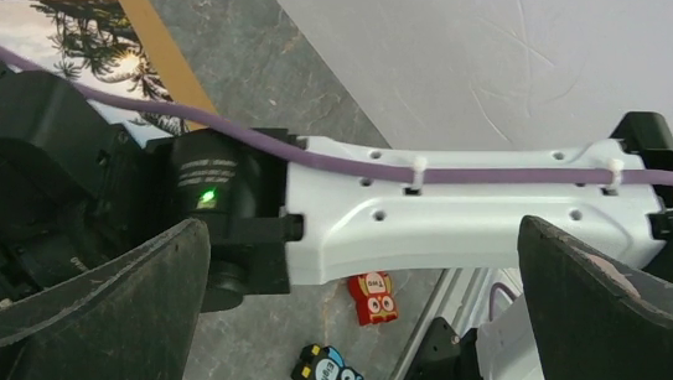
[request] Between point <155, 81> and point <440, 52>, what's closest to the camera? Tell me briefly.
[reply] Point <155, 81> is closer.
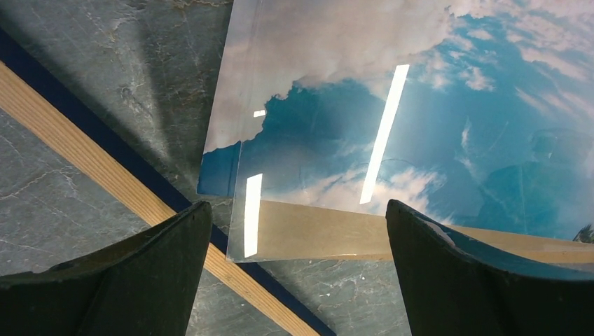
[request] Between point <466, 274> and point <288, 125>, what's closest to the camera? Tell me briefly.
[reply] Point <466, 274> is closer.
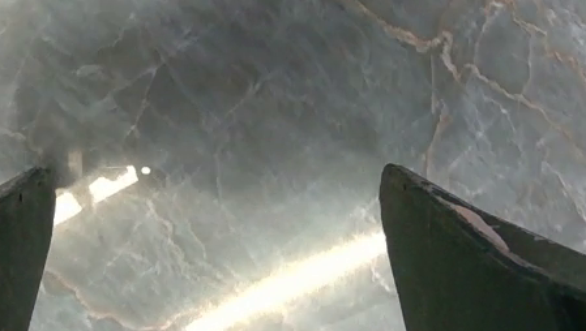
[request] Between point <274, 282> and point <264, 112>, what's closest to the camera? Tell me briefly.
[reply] Point <264, 112> is closer.
